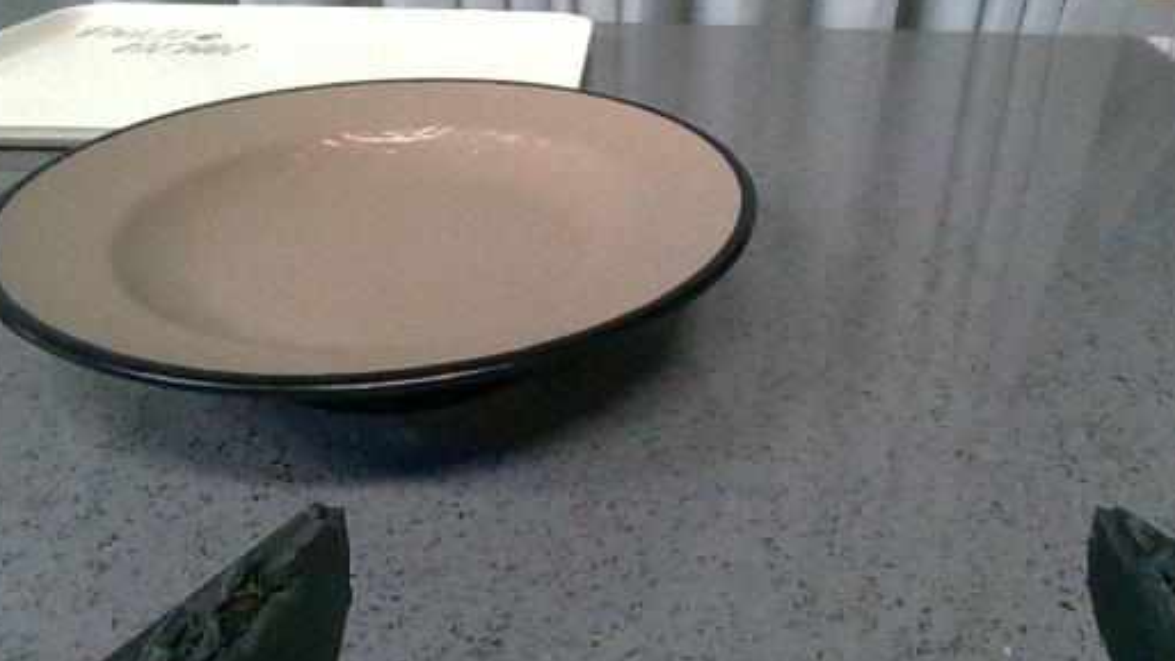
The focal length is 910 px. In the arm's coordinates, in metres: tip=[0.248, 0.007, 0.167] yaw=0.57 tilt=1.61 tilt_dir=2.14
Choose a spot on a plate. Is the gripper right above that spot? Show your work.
Plate: pixel (357, 239)
Spot straight below the gripper: below the image
Gap right in the image ≈ -0.103 m
Gap up in the image ≈ 0.216 m
Image right, in the arm's axes = (cos(yaw), sin(yaw)) = (cos(0.57), sin(0.57)) = (0.842, 0.540)
Image up, in the arm's axes = (-sin(yaw), cos(yaw)) = (-0.540, 0.842)
Move = gap right × image right + gap up × image up = -0.103 × (0.842, 0.540) + 0.216 × (-0.540, 0.842) = (-0.203, 0.126) m
Goal = tip + move = (0.248, 0.007) + (-0.203, 0.126) = (0.045, 0.133) m
Length of the move = √((-0.203)² + 0.126²) = 0.239 m
Lined up (within 0.02 m)? 0.239 ≥ 0.02, so no
